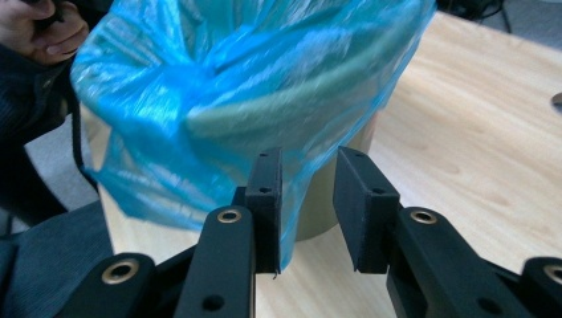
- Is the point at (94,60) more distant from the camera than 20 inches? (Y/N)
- N.
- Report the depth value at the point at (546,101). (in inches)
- 13.2 inches.
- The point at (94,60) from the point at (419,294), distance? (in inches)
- 7.7 inches.
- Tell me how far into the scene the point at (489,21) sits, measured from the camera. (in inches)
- 56.1 inches.
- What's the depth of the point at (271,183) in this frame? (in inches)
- 3.1 inches.
